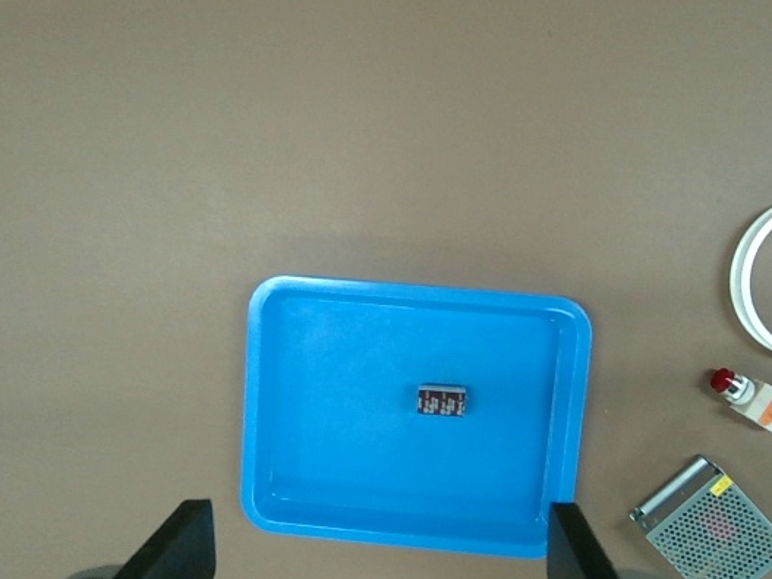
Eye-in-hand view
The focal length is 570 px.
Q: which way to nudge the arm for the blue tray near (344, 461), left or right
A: left
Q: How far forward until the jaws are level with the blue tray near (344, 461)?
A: Approximately 42.3 cm.
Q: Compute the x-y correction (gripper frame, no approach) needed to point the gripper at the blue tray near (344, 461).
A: Left by 6.5 cm, then down by 12.3 cm.
